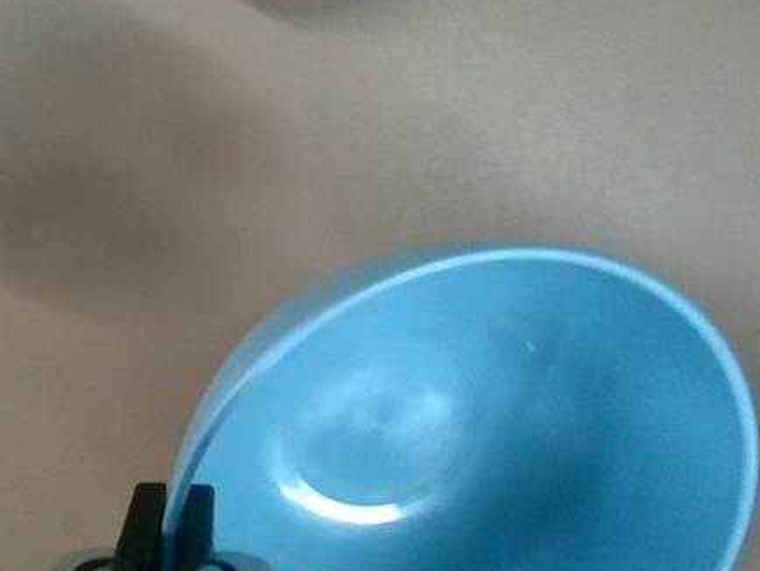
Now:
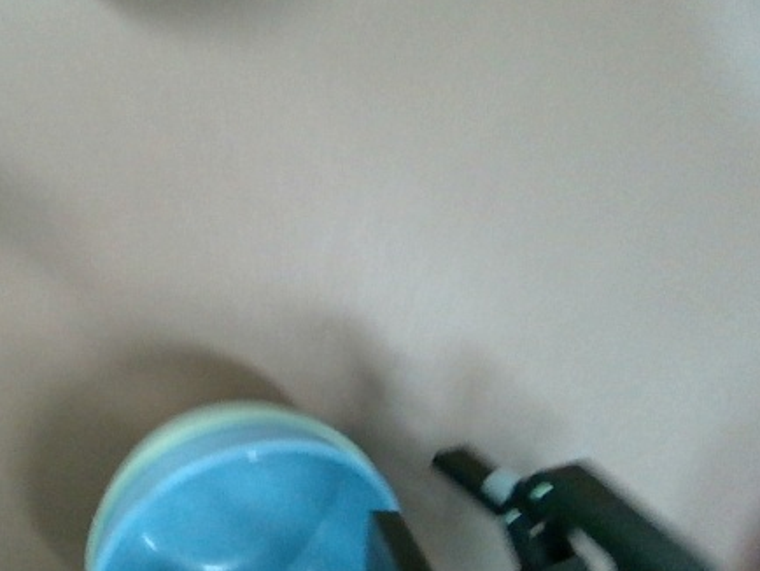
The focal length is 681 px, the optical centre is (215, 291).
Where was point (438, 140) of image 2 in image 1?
[601, 76]
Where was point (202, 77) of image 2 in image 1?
[359, 61]
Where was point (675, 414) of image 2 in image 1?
out of view
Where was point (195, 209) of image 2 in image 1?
[363, 184]
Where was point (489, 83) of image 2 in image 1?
[656, 5]
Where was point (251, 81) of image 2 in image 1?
[406, 55]
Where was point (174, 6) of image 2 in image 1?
out of view
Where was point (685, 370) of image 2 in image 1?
out of view
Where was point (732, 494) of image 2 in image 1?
out of view
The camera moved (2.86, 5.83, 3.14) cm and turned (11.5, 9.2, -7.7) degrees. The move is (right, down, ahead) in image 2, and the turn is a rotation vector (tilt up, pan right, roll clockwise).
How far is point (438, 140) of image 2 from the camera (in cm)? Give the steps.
Match in image 1: (601, 76)
Lens distortion: small
With the camera's turn undone = (601, 76) rotated by (-11.5, -9.2, 7.7) degrees = (471, 270)
Parallax in y = 270 - 140 = 130 px
Pixels from centre = 270 - 291 = -21 px
Depth = (focal length * move down - pixels from centre * move ahead) / parallax = (681 * 5.83 - (-21) * 3.14) / 130 = (3970.23 - (-65.94)) / 130 = 4036.17 / 130 = 31.0 cm
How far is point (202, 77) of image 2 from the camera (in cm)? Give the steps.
Match in image 1: (359, 61)
Lens distortion: small
With the camera's turn undone = (359, 61) rotated by (-11.5, -9.2, 7.7) degrees = (262, 221)
Parallax in y = 221 - 77 = 144 px
Pixels from centre = 221 - 291 = -70 px
Depth = (focal length * move down - pixels from centre * move ahead) / parallax = (681 * 5.83 - (-70) * 3.14) / 144 = (3970.23 - (-219.8)) / 144 = 4190.03 / 144 = 29.1 cm
